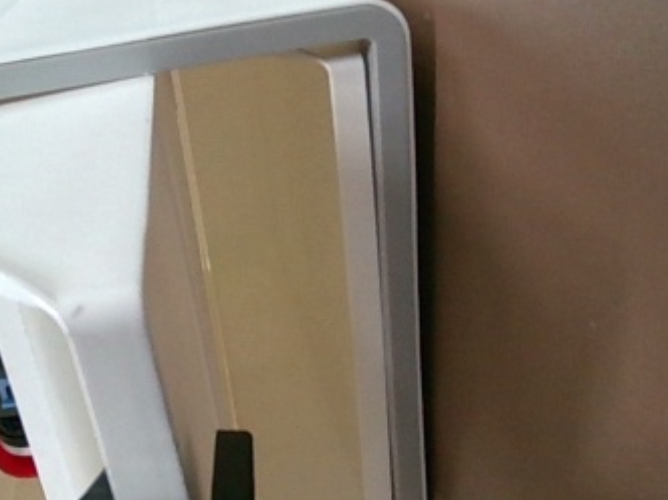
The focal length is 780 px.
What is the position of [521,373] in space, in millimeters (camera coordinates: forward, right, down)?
(235, 53, 35)

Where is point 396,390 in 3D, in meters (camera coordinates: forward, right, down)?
(0.320, 0.024, 0.055)

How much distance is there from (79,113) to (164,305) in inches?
3.81

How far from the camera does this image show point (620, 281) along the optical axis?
0.17m

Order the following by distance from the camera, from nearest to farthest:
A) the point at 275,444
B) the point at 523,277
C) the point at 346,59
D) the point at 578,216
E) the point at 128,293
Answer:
the point at 128,293 → the point at 578,216 → the point at 523,277 → the point at 346,59 → the point at 275,444

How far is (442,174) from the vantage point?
0.27 meters

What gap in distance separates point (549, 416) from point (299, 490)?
8.65 inches

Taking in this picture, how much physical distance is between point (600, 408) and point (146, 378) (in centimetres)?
11.6

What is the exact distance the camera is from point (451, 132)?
0.26 m

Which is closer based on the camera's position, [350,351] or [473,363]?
[473,363]

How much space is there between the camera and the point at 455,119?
0.26m

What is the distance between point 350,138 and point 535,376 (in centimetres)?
10.1

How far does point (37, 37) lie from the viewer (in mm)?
261

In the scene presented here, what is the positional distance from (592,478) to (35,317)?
0.583 ft

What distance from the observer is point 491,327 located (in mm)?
252

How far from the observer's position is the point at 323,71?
26.8 centimetres

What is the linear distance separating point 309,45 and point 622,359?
133 millimetres

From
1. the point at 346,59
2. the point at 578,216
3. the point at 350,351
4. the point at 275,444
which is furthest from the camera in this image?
the point at 275,444

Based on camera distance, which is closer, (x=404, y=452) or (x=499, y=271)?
(x=499, y=271)

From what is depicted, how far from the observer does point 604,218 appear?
0.580ft

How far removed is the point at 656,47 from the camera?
14.9 centimetres

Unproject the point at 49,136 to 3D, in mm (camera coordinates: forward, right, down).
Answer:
(195, -74, -30)

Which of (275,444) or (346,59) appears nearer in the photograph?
(346,59)
